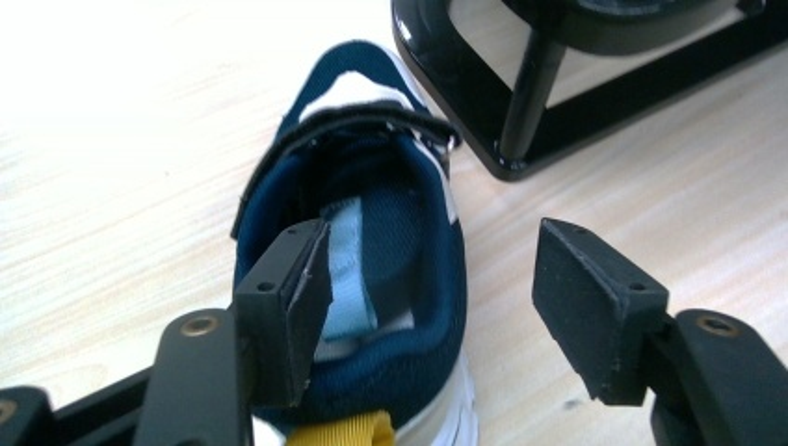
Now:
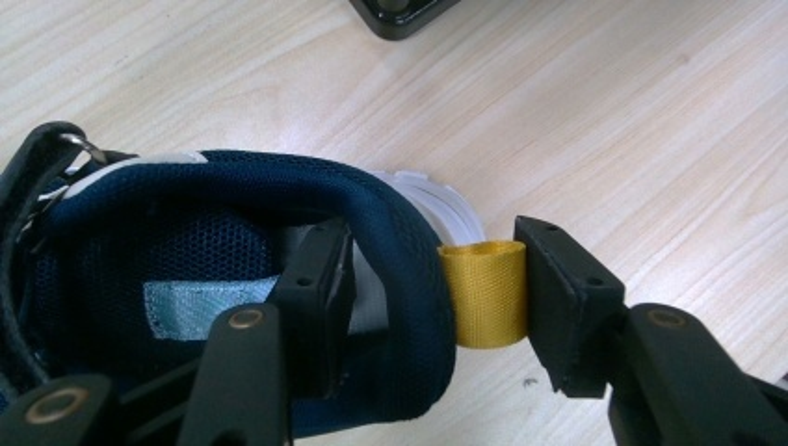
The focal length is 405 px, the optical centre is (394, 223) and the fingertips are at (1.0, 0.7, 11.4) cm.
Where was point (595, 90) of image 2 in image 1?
[698, 234]
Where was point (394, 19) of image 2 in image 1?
[510, 164]
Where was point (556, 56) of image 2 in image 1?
[655, 204]
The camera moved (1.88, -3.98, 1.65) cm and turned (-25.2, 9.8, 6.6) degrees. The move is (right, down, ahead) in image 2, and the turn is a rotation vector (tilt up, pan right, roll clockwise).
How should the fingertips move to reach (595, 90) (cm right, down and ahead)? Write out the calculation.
Match in image 1: (698, 234)
Lens distortion: small
With the camera's turn undone = (698, 234) rotated by (25.2, -9.8, -6.6) degrees = (614, 22)
Shift in y = 22 - 90 = -68 px
Pixels from centre = 22 - 223 = -201 px
Depth = (focal length * move down - pixels from centre * move ahead) / shift = (405 * (-3.98) - (-201) * 1.65) / (-68) = (-1611.9 - (-331.65)) / (-68) = -1280.25 / (-68) = 18.8 cm
Right of the camera = (x - centre x) * depth / focal length = (595 - 394) * 18.8 / 405 = 9.3 cm
Down from the camera = (y - centre y) * depth / focal length = (90 - 223) * 18.8 / 405 = -6.2 cm
Offset = (right, down, depth) - fingertips = (9.3, -6.2, 18.8) - (1.0, 0.7, 11.4) = (8.3, -6.9, 7.4) cm
Between the fingers? no
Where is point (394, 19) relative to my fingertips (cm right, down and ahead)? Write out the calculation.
Match in image 1: (510, 164)
Lens distortion: small
With the camera's turn undone = (510, 164) rotated by (25.2, -9.8, -6.6) degrees = (432, -51)
Shift in y = -51 - 19 = -70 px
Pixels from centre = -51 - 223 = -274 px
Depth = (focal length * move down - pixels from centre * move ahead) / shift = (405 * (-3.98) - (-274) * 1.65) / (-70) = (-1611.9 - (-452.1)) / (-70) = -1159.8 / (-70) = 16.6 cm
Right of the camera = (x - centre x) * depth / focal length = (394 - 394) * 16.6 / 405 = 0.0 cm
Down from the camera = (y - centre y) * depth / focal length = (19 - 223) * 16.6 / 405 = -8.4 cm
Offset = (right, down, depth) - fingertips = (0.0, -8.4, 16.6) - (1.0, 0.7, 11.4) = (-1.0, -9.1, 5.2) cm
Between the fingers? no
